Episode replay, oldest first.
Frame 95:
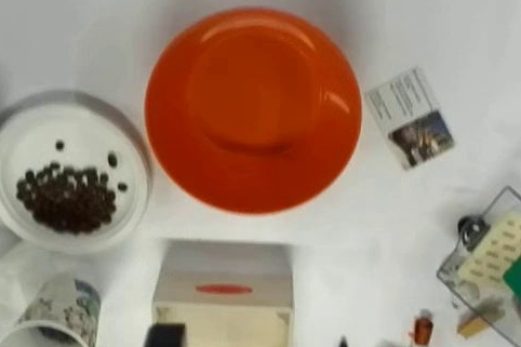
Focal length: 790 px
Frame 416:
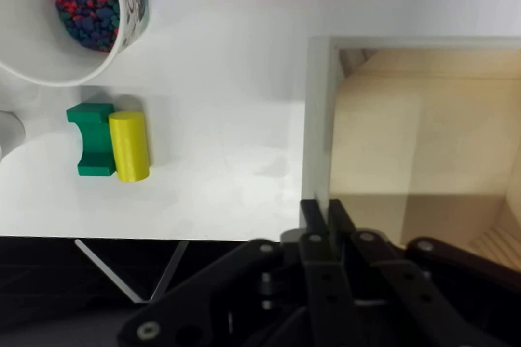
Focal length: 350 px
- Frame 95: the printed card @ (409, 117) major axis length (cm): 8.1
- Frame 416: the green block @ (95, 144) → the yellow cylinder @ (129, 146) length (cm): 3.8
